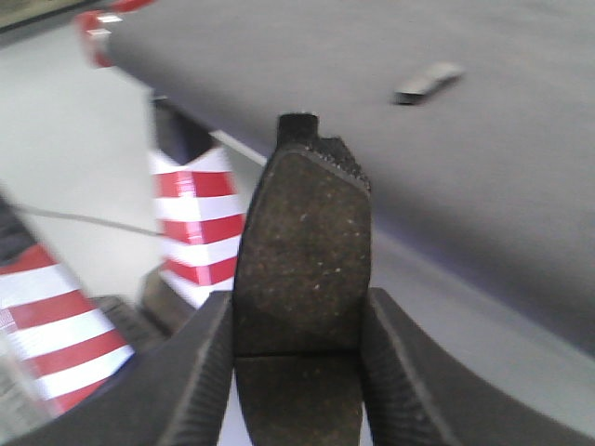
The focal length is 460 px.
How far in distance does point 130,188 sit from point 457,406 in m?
1.670

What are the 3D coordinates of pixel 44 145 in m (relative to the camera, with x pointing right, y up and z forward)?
(-0.988, 0.242, 1.807)

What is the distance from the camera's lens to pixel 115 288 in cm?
134.2

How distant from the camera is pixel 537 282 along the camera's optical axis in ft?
1.267

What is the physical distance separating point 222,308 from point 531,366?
123.8 centimetres

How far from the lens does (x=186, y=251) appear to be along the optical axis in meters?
1.045

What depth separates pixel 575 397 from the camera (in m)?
1.073

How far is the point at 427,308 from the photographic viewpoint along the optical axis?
126.7 centimetres

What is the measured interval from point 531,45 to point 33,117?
190.6 cm

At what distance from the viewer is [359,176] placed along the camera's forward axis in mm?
118

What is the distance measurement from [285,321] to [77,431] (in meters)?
0.059

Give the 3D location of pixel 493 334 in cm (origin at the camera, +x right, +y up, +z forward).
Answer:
(50.6, -33.2, 120.0)

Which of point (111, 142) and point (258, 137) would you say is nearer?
point (258, 137)

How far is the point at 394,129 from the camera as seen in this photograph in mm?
530

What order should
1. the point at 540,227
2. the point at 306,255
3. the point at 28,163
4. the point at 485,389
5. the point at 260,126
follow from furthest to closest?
1. the point at 28,163
2. the point at 260,126
3. the point at 540,227
4. the point at 306,255
5. the point at 485,389

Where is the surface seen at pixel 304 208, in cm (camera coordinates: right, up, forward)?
(0.2, 0.0, 11.4)

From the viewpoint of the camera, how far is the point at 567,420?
1.032m

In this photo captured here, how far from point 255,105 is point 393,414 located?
0.532 meters

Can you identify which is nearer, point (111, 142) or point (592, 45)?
point (592, 45)

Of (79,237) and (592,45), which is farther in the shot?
(79,237)

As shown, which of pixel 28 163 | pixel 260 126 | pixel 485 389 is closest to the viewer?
pixel 485 389

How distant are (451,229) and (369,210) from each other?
1.107 ft

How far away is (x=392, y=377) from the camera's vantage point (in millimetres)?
89
